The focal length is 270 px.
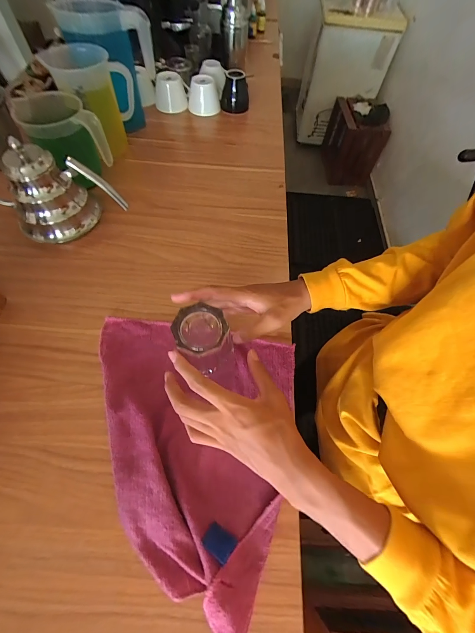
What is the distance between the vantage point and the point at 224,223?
1.806ft

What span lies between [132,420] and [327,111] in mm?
2713

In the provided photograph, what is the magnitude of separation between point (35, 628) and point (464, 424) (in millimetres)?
461

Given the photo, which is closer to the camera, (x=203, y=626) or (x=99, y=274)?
(x=203, y=626)

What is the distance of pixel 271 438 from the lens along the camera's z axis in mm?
260

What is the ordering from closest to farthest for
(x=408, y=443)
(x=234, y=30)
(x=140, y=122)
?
(x=408, y=443) → (x=140, y=122) → (x=234, y=30)

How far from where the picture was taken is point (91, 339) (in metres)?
0.42

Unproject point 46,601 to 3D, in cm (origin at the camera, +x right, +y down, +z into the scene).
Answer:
(-20.1, 30.0, 28.1)

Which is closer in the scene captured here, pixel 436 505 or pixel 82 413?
pixel 436 505

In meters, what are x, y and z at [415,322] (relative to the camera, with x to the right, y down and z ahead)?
(0.179, 0.006, 0.269)

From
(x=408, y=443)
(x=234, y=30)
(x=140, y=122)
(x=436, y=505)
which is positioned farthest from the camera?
(x=234, y=30)

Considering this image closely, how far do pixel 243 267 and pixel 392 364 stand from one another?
30.0cm

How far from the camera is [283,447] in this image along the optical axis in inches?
10.13

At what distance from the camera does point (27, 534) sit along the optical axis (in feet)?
1.00

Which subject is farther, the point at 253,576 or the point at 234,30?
the point at 234,30

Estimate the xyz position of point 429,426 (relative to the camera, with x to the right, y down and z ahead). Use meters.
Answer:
(0.182, 0.105, 0.254)

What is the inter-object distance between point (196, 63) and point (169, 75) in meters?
0.30

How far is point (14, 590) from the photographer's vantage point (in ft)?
0.93

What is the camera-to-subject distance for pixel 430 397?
25.5cm

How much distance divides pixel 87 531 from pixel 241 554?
0.18 m

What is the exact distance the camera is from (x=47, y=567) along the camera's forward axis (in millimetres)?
294

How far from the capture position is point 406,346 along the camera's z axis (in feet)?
0.90

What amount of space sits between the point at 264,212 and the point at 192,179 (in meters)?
0.19
